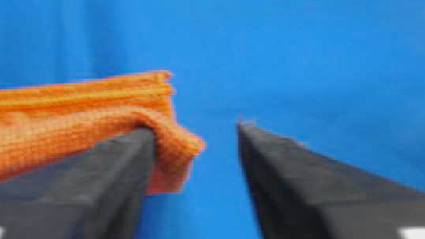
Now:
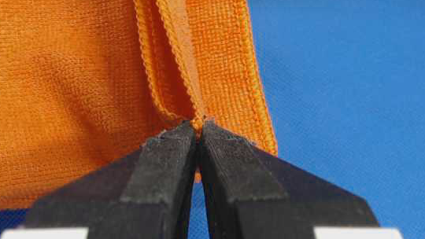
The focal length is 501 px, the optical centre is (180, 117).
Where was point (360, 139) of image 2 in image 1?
out of view
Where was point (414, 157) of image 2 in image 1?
out of view
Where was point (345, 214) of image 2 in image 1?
on the gripper
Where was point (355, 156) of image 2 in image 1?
out of view
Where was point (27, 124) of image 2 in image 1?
out of view
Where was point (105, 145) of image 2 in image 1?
out of view
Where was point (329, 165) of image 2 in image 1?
out of view
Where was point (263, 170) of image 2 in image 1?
on the gripper
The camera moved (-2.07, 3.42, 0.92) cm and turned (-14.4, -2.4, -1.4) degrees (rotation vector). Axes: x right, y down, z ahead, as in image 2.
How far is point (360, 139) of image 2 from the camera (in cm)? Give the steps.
In image 1: out of view, so can't triangulate
Depth ≈ 21.8 cm
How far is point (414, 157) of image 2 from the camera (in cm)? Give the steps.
In image 1: out of view, so can't triangulate
Depth ≈ 21.7 cm
